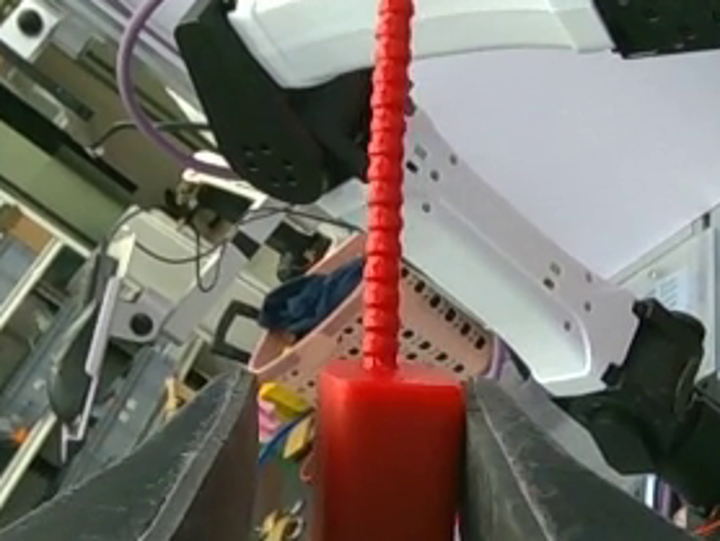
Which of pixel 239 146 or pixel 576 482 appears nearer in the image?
pixel 576 482

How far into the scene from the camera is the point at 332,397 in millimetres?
128

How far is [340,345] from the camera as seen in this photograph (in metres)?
1.094

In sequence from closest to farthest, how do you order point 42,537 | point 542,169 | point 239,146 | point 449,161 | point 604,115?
point 42,537
point 239,146
point 449,161
point 604,115
point 542,169

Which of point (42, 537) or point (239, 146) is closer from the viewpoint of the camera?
point (42, 537)

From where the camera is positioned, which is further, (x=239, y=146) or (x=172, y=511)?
(x=239, y=146)

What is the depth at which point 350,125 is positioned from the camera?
0.511 m

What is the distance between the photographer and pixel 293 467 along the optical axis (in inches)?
56.52

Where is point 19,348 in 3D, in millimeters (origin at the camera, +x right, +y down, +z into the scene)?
(-1434, 327, 4298)

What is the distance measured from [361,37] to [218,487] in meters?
0.360

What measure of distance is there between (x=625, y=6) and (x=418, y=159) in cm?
22.0

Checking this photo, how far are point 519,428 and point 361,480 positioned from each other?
22mm

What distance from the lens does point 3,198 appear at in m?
4.396

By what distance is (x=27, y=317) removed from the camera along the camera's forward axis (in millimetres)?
4376

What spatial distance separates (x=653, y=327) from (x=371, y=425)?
1.691 feet

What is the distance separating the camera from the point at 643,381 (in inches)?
23.48

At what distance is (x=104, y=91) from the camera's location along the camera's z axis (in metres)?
0.963

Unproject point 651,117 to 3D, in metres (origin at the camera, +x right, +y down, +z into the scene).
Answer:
(0.249, -0.130, 0.864)

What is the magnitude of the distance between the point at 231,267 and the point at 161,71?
0.198 metres

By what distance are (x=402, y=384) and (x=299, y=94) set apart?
1.245ft

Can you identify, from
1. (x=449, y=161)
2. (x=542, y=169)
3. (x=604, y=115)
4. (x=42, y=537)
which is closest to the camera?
(x=42, y=537)

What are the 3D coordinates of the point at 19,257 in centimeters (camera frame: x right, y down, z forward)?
(-146.0, -5.6, 437.5)

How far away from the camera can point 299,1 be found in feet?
1.430
